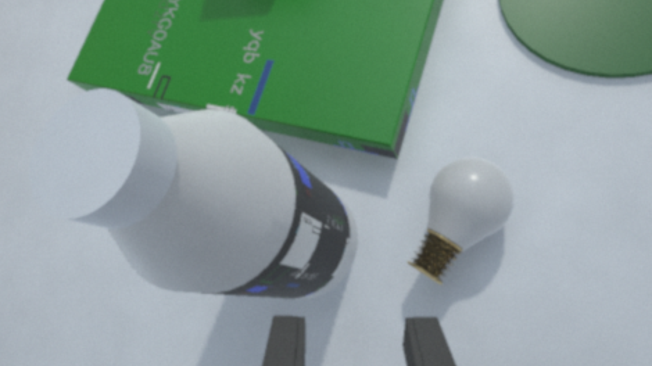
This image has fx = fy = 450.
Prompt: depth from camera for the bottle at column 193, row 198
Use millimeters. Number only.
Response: 110

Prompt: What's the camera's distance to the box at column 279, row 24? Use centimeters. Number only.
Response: 23.7

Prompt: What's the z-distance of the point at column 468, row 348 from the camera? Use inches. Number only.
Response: 7.5

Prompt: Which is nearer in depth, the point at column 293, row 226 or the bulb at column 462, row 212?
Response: point at column 293, row 226

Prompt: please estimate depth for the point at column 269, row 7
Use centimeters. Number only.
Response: 24.2

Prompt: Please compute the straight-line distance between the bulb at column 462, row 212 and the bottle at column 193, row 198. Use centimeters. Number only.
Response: 10.7

